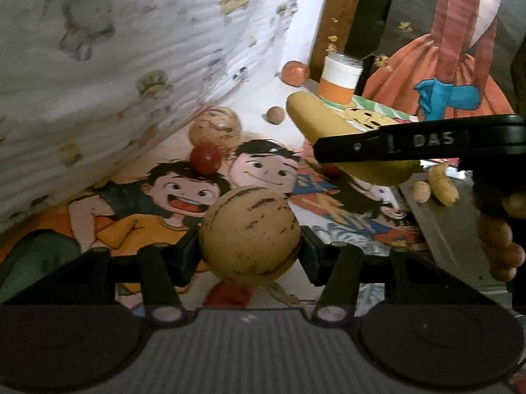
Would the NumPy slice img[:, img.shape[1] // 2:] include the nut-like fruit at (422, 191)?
yes
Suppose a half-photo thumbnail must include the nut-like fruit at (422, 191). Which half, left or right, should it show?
right
